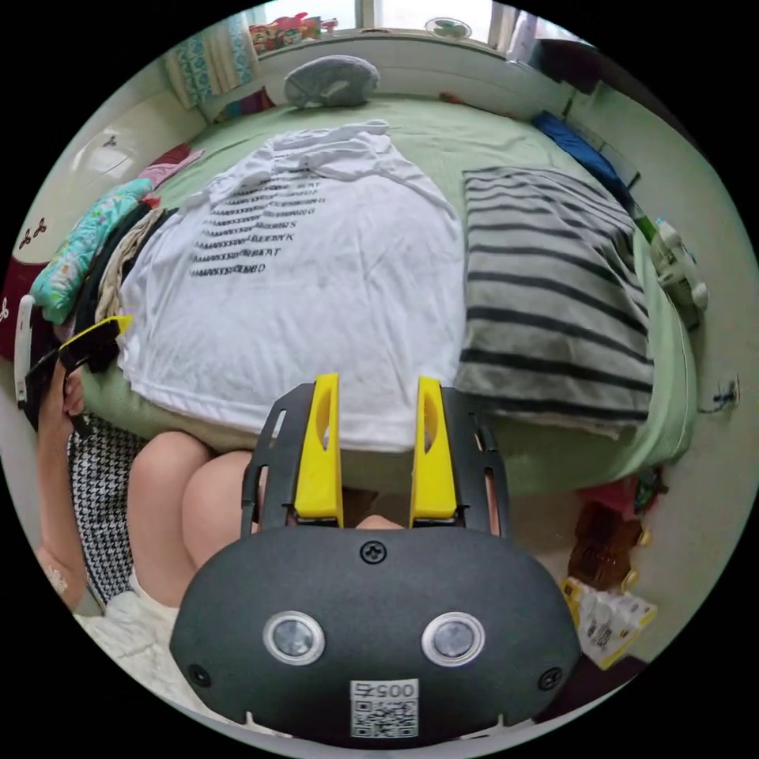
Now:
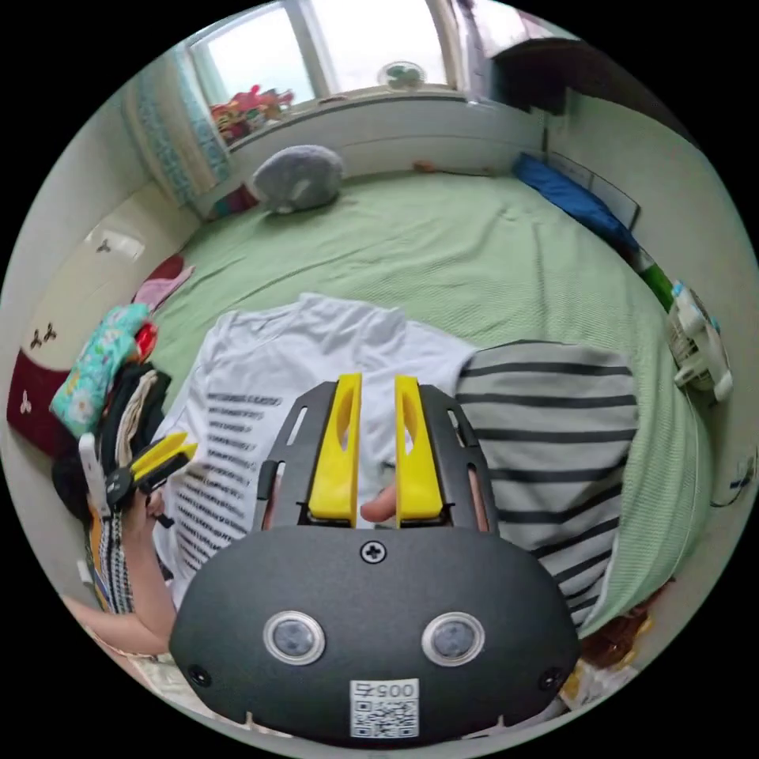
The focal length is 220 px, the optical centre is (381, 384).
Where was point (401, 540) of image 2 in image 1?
on the gripper
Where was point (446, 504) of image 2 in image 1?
on the gripper
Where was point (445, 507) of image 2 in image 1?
on the gripper
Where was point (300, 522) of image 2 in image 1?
on the gripper
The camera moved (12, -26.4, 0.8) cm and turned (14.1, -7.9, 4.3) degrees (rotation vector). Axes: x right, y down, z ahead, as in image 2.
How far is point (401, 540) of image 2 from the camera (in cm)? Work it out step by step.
In image 1: it moves with the camera, so can't triangulate
Depth ≈ 4.7 cm
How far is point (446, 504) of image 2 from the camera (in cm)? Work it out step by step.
In image 1: it moves with the camera, so can't triangulate
Depth ≈ 6.1 cm
